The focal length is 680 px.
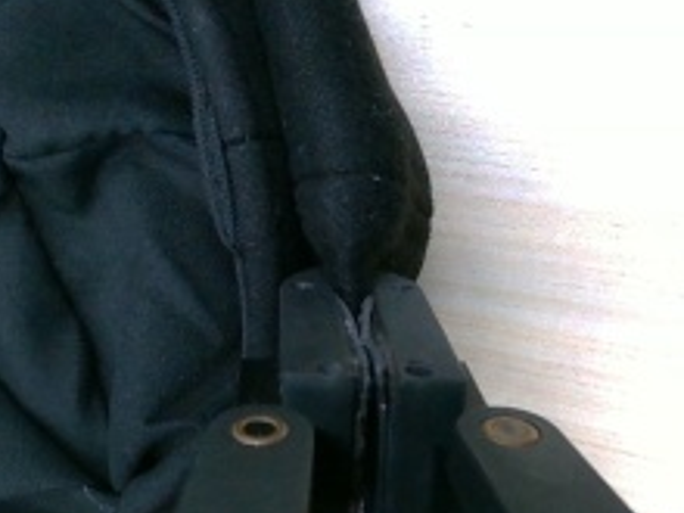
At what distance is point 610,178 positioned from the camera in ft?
0.51

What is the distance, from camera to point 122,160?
0.533 ft

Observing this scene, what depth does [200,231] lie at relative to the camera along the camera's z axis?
0.522ft

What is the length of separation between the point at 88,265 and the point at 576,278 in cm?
11.6

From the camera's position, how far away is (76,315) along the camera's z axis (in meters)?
0.17

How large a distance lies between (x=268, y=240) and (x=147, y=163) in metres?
0.06

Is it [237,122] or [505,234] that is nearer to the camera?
[237,122]

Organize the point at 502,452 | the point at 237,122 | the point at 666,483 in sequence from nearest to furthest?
the point at 502,452
the point at 237,122
the point at 666,483

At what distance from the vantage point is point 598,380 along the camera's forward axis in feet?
0.51

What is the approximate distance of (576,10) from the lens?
157 mm

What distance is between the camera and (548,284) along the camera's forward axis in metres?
0.16

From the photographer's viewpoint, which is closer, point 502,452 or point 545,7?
point 502,452

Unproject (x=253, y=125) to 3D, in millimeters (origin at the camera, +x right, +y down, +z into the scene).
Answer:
(-16, -23, 120)

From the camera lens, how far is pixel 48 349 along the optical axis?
0.16 m

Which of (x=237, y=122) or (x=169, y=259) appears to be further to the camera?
(x=169, y=259)

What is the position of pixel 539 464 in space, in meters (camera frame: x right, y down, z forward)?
(0.019, 0.021, 0.068)

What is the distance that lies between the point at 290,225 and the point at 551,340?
72 millimetres

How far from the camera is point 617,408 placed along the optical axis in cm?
15.6

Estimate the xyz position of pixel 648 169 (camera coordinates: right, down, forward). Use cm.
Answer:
(6.6, -1.9, 15.4)

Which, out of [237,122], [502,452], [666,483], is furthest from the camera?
[666,483]

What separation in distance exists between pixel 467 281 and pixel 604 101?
0.05m

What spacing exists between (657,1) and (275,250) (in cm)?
10.2

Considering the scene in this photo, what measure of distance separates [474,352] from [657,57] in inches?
3.00
